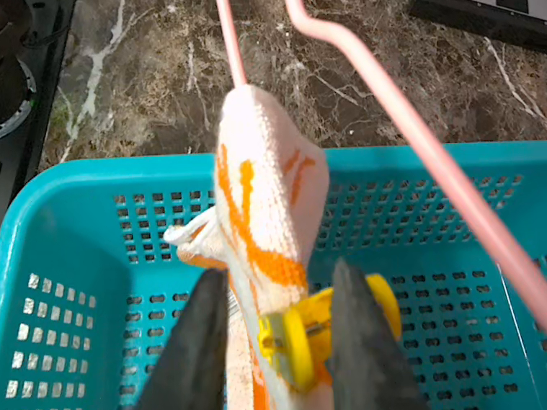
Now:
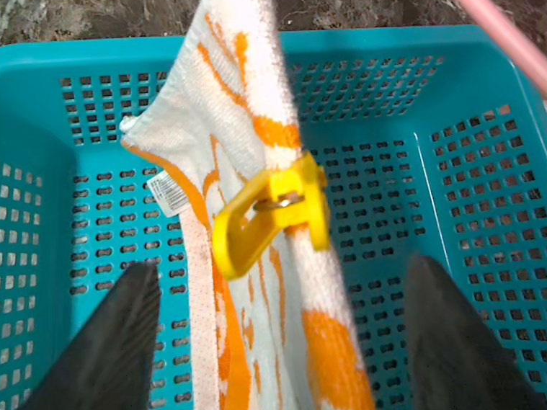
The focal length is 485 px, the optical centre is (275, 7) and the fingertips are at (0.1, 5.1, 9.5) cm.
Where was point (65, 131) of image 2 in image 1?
[120, 249]
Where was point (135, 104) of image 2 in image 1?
[186, 223]
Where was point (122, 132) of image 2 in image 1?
[174, 251]
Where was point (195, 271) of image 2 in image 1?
[237, 401]
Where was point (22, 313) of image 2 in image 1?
out of view
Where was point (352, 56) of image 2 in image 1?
[412, 176]
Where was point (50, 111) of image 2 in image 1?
[106, 228]
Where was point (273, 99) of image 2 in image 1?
[280, 233]
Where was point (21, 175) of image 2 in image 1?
[74, 295]
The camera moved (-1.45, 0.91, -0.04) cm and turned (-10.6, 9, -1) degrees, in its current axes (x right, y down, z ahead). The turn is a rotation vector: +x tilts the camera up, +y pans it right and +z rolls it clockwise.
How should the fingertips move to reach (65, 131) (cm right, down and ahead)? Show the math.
Match in image 1: (120, 249)
Lens distortion: small
With the camera's turn undone = (120, 249) rotated by (10.6, -9, 1) degrees = (42, 153)
Shift in x = 42 - 65 = -23 px
Pixels from centre = 42 - 275 = -233 px
Depth = (focal length · move right - pixels from centre · move ahead) / shift = (485 · (-1.45) - (-233) · (-0.04)) / (-23) = (-703.25 - 9.32) / (-23) = -712.57 / (-23) = 31.0 cm
Right of the camera ≈ -13.5 cm
Down from the camera ≈ 7.4 cm
Offset = (right, down, depth) - fingertips = (-13.5, 7.4, 31.0) - (0.1, 5.1, 9.5) = (-13.6, 2.3, 21.5) cm
Between the fingers? no
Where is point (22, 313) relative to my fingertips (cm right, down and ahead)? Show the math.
Match in image 1: out of view, so can't triangulate
Depth by eye ≈ 26.4 cm
Right of the camera ≈ -13.8 cm
Down from the camera ≈ 15.6 cm
Offset = (right, down, depth) - fingertips = (-13.8, 15.6, 26.4) - (0.1, 5.1, 9.5) = (-13.9, 10.5, 16.9) cm
Between the fingers? no
